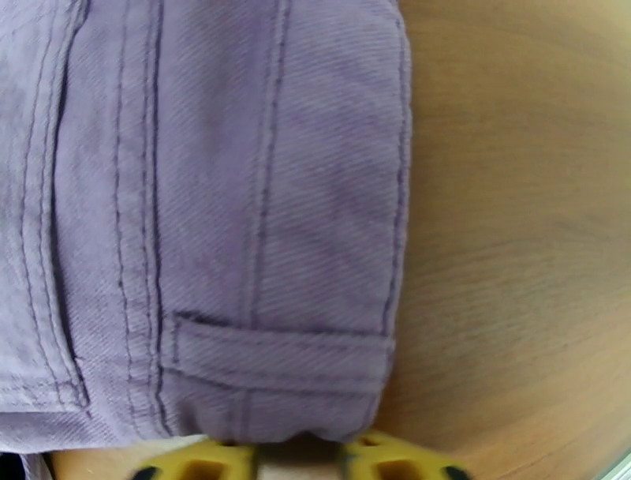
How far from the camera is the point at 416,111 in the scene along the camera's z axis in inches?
2.90

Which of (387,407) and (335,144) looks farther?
(387,407)

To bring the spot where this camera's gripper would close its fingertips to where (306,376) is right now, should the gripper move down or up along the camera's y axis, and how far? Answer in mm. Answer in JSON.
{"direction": "up", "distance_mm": 24}

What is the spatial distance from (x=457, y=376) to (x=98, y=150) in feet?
0.377

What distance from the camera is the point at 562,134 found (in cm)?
7.3

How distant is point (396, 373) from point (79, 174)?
0.099 meters

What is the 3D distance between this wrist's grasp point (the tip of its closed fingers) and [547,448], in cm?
10.5

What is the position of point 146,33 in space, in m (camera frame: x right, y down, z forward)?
(-0.041, -0.056, 0.058)

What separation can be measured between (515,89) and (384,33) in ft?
0.143

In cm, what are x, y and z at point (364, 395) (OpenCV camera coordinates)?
(1.3, 3.1, 7.3)

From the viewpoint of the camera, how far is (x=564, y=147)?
0.074 m

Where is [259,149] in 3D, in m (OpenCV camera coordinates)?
(-0.010, -0.023, 0.065)

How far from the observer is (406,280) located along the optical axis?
0.265 ft

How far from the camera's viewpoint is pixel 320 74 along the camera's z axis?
0.062 m

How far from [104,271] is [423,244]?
0.263ft

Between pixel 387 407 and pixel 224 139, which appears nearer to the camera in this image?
pixel 224 139

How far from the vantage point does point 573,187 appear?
7.6 cm

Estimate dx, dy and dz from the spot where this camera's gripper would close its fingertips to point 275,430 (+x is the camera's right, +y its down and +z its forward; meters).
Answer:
(-0.010, -0.009, -0.019)

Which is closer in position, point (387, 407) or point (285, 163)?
point (285, 163)

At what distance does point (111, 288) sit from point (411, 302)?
76 mm

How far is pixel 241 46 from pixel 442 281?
75 millimetres

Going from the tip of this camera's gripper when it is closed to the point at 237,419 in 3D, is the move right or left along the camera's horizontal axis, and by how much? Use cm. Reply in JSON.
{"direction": "left", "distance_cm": 1.9}

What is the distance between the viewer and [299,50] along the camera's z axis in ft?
0.199

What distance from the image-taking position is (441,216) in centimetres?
7.8

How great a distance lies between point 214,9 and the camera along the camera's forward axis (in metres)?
0.058
